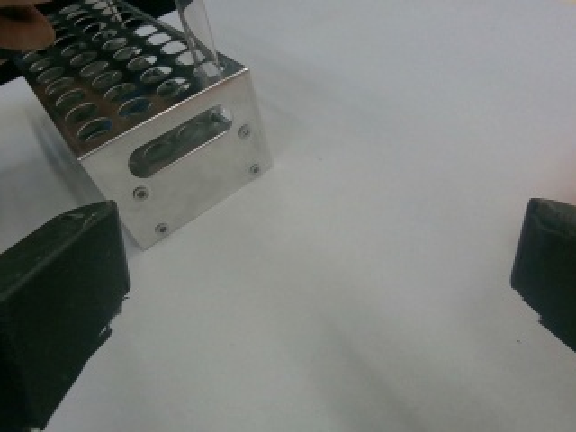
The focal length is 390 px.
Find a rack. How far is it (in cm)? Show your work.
Location: (170, 116)
Edge pixels: (70, 150), (218, 53)
Size in pixels = √((218 - 70)² + (150 - 53)²) = 177 px
Physical size ≈ 9.2 cm
Distance = focal length · physical size / size in pixels = 390 · 9.2 / 177 = 20.3 cm
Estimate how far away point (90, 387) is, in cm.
18.5
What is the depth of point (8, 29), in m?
0.214
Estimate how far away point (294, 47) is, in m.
0.378
